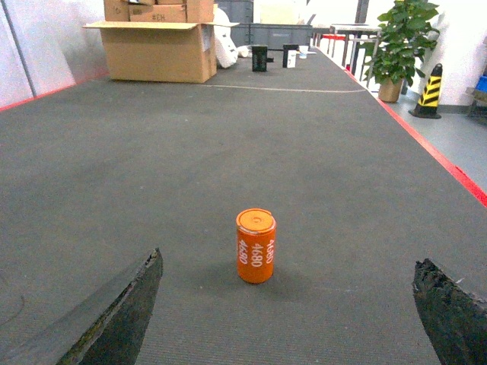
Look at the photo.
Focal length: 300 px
Am I, at my fingertips, closer than 40 centimetres to the orange cap? Write 1 for yes and 0 for no.
Answer: 1
